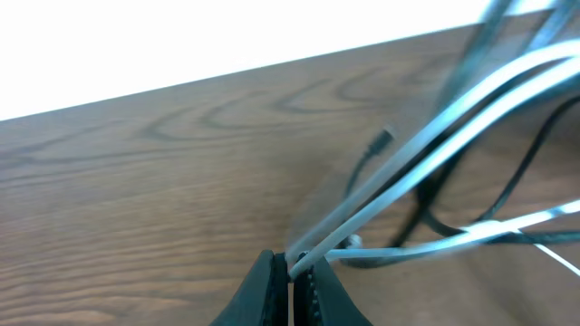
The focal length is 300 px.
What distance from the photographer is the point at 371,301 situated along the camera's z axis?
27.2 cm

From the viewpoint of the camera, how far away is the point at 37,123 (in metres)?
0.47

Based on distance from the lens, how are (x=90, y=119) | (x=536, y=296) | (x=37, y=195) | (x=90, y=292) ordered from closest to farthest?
(x=536, y=296) → (x=90, y=292) → (x=37, y=195) → (x=90, y=119)

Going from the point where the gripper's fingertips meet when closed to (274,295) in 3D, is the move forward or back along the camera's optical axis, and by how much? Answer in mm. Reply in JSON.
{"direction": "back", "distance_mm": 23}

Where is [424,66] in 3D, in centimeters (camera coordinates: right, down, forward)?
(20.3, -14.9, 45.0)

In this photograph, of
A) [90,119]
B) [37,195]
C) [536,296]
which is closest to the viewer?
[536,296]

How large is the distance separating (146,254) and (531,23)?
2.185 feet

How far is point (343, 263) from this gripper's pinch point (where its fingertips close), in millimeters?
217

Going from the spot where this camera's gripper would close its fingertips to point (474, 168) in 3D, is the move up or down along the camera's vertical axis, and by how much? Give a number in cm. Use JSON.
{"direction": "up", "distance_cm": 2.7}

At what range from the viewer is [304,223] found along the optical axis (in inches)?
12.63

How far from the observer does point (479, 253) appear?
0.29 meters

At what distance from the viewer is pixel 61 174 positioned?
1.319 ft

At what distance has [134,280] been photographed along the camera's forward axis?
1.005 ft

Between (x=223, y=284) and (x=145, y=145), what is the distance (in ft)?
0.78

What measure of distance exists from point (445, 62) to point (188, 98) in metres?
0.40

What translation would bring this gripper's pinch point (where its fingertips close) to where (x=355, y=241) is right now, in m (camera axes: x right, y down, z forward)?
(0.067, 0.047, 0.209)

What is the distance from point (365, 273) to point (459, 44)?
402mm

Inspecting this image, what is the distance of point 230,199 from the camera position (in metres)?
0.35

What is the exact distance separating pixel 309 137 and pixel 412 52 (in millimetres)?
236

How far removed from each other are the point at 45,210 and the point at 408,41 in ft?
1.92

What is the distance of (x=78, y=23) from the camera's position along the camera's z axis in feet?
1.28

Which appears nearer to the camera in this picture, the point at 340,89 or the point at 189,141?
the point at 189,141

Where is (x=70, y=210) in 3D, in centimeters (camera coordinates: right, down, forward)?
(-27.9, 5.9, 36.6)

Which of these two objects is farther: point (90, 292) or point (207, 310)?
point (90, 292)

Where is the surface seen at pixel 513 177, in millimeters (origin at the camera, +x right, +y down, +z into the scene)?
(248, 16, 328)

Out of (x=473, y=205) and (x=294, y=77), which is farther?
(x=294, y=77)

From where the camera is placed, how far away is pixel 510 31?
1.564 ft
